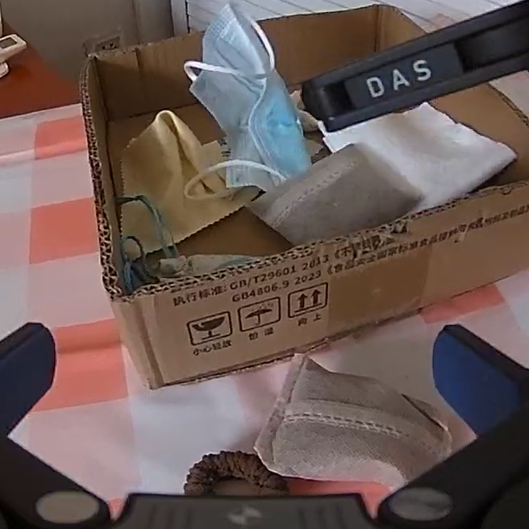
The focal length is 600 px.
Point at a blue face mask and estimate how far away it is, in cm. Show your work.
Position in the image: (239, 88)
Edges: (221, 12), (267, 189)
Apparent size = √((267 − 221)² + (189 − 12)²) = 183 px
Actual size ≈ 11.6 cm
Depth = focal length × actual size / apparent size = 600 × 11.6 / 183 = 38.0 cm
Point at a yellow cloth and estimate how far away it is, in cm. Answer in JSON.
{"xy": [168, 153], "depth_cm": 37.7}
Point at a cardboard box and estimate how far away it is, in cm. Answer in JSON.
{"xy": [275, 306], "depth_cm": 27.8}
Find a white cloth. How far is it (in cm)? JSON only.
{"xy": [441, 157], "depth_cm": 37.5}
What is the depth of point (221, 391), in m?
0.298
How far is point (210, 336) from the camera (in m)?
0.278
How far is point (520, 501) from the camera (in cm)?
5.7
